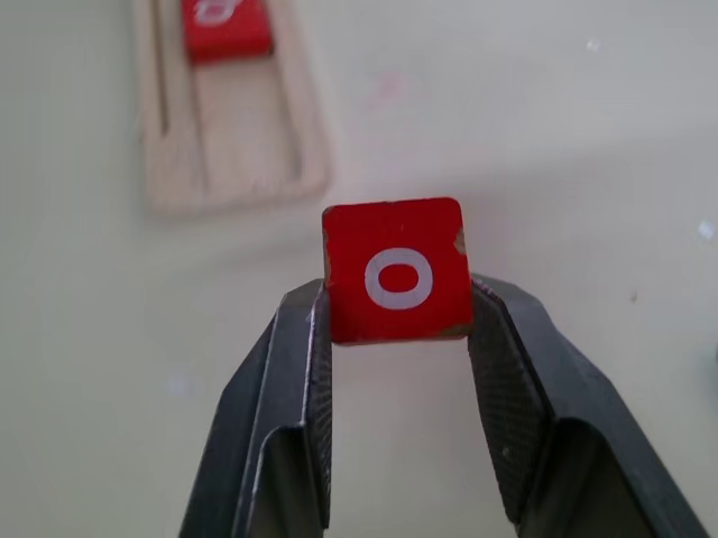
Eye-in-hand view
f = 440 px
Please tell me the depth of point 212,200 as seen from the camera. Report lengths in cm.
I'd say 14.8 cm.
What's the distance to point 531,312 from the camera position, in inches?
It's roughly 2.9 in from the lens.
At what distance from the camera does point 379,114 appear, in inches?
6.7 in, roughly.
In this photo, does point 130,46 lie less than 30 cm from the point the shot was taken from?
yes
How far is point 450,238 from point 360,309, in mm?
I get 25 mm.
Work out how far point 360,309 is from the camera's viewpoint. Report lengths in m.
The camera is 0.093 m from point 360,309.
